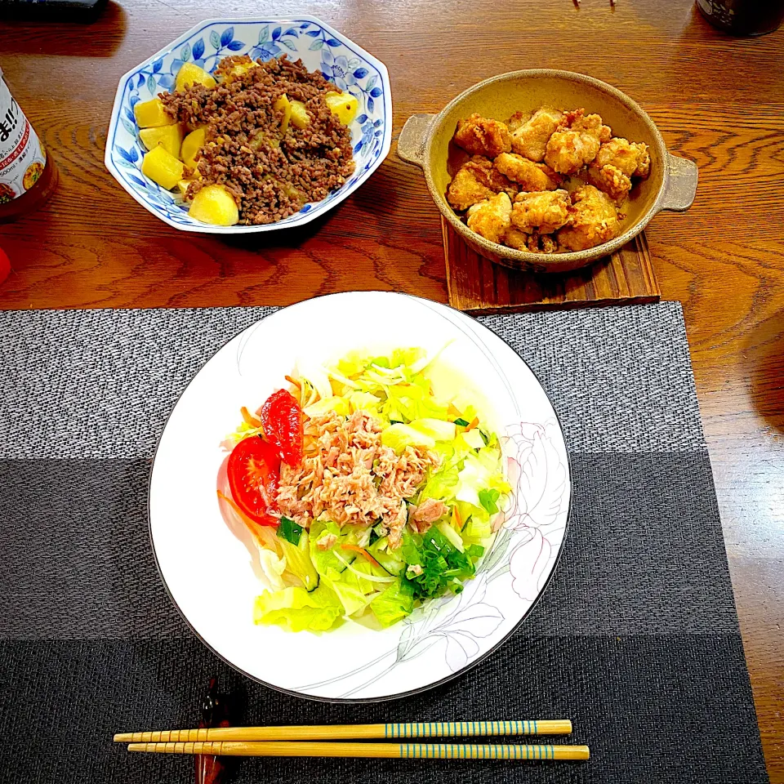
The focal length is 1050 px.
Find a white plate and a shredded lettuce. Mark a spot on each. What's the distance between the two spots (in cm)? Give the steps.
White plate: pixel (228, 559), depth ≈ 52.9 cm
Shredded lettuce: pixel (420, 557), depth ≈ 52.0 cm
Gap across the image ≈ 9.6 cm
Depth gap = 52.9 - 52.0 = 0.9 cm
Total distance = √(gap across the image² + depth gap²) = √(9.6² + 0.9²) = 9.6 cm
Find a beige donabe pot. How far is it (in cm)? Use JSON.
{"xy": [557, 95], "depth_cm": 66.6}
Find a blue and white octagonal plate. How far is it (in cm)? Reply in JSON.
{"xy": [265, 48], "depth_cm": 70.3}
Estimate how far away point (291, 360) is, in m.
0.57
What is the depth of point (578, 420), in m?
0.61
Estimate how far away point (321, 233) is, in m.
0.68
